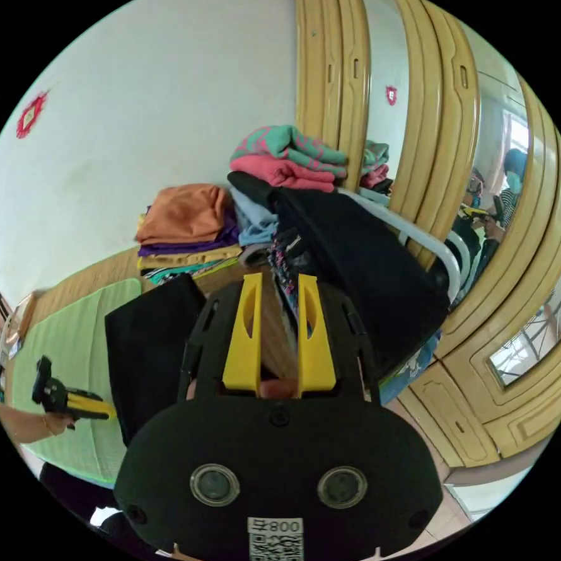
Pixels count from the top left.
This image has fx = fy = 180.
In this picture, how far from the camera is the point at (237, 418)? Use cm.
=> 4.3
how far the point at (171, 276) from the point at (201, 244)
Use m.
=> 0.162
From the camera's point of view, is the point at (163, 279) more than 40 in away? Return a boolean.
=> False
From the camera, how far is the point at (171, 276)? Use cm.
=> 56.4
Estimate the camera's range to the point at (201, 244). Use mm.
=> 564
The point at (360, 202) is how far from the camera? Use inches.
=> 22.6
